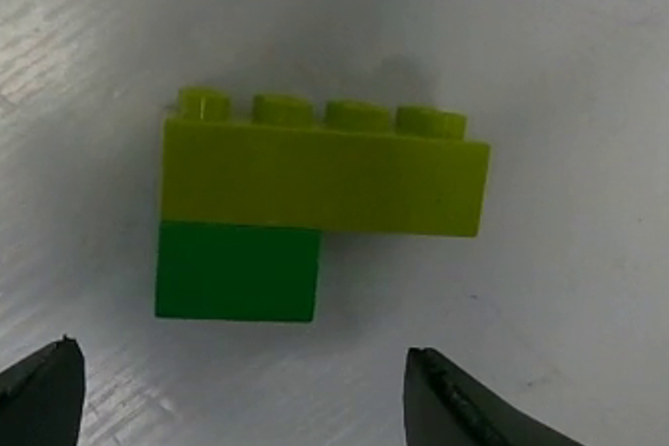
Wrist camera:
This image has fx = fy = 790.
Question: Sorting the longer yellow-green brick @ (362,171) and the dark green brick @ (256,274) by pixel x in ascending order, which comes first, the longer yellow-green brick @ (362,171) or the dark green brick @ (256,274)?
A. the longer yellow-green brick B. the dark green brick
Answer: B

Question: Sweeping across the image from its right edge, which of the longer yellow-green brick @ (362,171) or the dark green brick @ (256,274) would the gripper draw level with first?
A. the longer yellow-green brick B. the dark green brick
Answer: A

